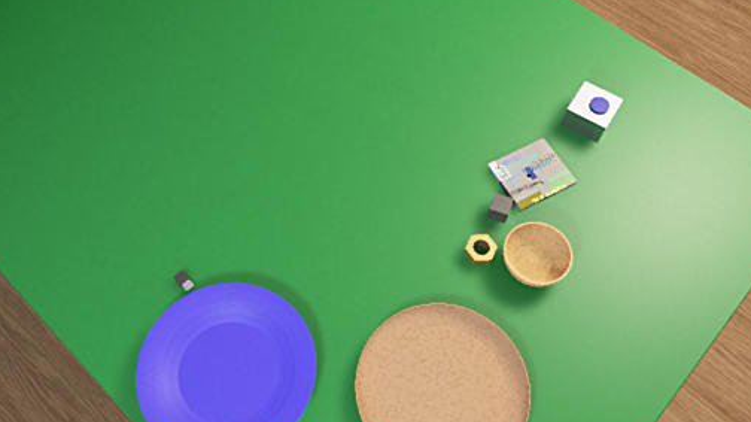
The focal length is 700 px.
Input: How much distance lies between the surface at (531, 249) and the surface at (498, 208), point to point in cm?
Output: 7.5
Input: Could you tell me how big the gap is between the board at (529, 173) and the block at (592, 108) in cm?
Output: 4.5
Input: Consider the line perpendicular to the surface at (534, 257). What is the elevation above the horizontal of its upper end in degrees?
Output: 90
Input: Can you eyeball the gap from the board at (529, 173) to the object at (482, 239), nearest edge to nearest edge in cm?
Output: 7.2
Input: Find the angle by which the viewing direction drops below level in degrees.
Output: 63
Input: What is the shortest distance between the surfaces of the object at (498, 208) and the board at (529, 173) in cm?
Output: 0.9
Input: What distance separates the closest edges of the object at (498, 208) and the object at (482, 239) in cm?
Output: 3.6
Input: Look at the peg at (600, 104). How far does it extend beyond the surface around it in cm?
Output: 0.7
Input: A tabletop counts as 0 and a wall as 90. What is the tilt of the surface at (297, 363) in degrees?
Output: 26
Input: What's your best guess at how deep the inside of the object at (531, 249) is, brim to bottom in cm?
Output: 3.4
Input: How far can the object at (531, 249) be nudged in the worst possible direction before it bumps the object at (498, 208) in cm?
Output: 2.4
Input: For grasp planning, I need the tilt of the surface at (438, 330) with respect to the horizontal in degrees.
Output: 4
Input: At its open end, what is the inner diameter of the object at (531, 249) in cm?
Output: 8.8
